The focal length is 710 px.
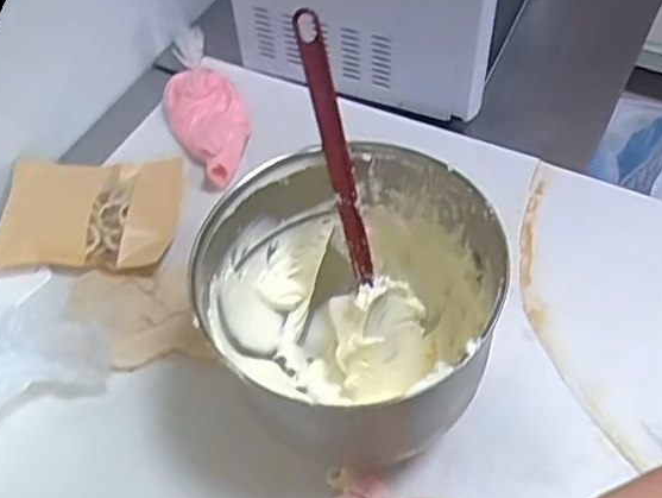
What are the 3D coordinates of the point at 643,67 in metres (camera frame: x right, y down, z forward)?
(0.802, -0.467, 1.840)

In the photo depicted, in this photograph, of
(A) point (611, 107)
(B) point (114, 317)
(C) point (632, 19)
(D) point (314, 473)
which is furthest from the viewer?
(A) point (611, 107)

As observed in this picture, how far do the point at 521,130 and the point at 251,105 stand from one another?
56.7 cm

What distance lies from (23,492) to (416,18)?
631 millimetres

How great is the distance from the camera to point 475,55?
0.820 metres

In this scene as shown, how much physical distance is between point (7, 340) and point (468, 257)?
428 mm

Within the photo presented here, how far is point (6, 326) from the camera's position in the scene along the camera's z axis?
0.660 m

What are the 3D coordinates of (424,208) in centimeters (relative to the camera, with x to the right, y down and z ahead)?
(8.0, -3.5, 61.0)

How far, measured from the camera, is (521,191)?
89.6 cm

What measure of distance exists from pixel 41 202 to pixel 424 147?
1.533 ft

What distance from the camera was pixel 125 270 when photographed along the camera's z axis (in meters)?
0.767

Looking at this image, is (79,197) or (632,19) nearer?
(79,197)

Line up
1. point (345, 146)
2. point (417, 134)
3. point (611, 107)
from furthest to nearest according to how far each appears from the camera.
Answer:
1. point (611, 107)
2. point (417, 134)
3. point (345, 146)

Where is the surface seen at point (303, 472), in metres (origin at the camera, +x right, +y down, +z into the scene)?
(-0.024, 0.198, 0.633)

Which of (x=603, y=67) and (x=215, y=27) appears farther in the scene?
(x=603, y=67)

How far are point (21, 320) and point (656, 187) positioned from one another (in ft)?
3.612

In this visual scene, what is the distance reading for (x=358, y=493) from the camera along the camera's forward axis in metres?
0.600

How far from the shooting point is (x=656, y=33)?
1722 millimetres

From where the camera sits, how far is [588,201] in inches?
32.32

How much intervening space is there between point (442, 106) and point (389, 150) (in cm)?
33.4

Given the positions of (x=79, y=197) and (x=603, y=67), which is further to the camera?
(x=603, y=67)

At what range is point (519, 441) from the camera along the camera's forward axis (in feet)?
2.077

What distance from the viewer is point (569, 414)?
646mm
